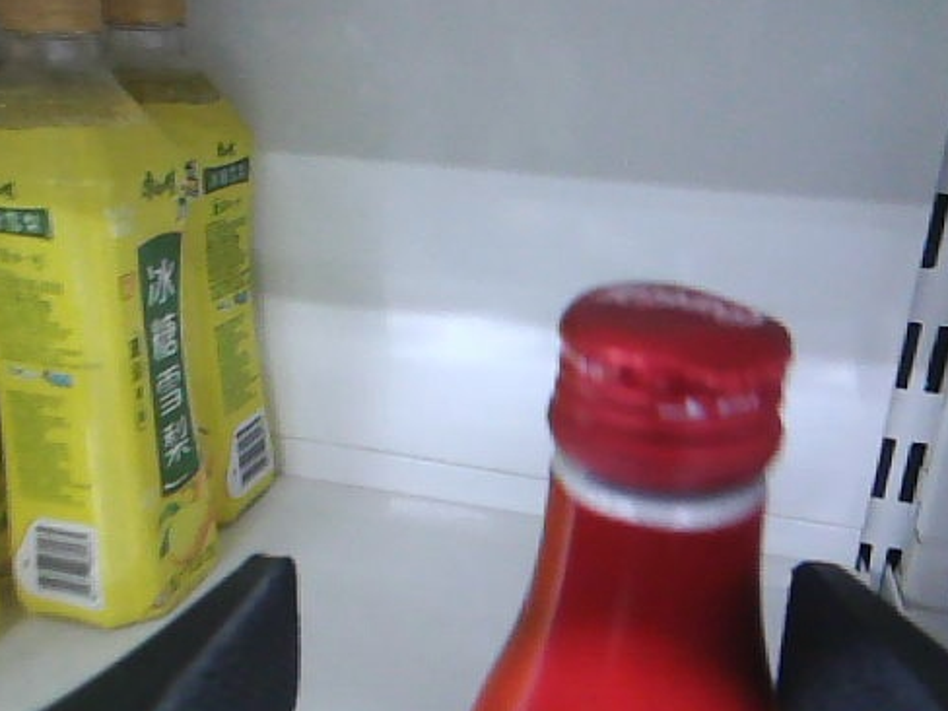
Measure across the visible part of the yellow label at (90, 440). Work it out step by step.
True span ≈ 16.9 cm
Edges: (58, 128), (109, 624)
Span in pixels = √((109 - 58)² + (624 - 128)²) = 499 px
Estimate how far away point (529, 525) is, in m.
0.427
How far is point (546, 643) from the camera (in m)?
0.120
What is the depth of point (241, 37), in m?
0.381
